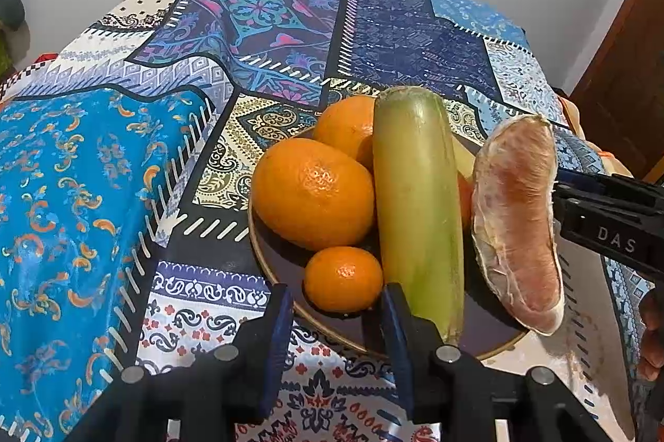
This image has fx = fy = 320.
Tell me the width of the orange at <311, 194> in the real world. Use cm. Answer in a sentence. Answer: The width across the orange at <311, 194> works out to 5.8 centimeters.
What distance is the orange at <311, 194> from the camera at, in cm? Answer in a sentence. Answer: The camera sees the orange at <311, 194> at a depth of 13.3 centimeters.
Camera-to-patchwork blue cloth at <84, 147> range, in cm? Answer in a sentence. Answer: Looking through the camera, the patchwork blue cloth at <84, 147> is about 15.1 centimeters away.
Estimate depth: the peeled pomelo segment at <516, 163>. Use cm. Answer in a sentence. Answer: The distance between the lens and the peeled pomelo segment at <516, 163> is 13.4 centimeters.
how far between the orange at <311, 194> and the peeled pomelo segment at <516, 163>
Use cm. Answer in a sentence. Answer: As the crow flies, the orange at <311, 194> to the peeled pomelo segment at <516, 163> is 9.7 centimeters.
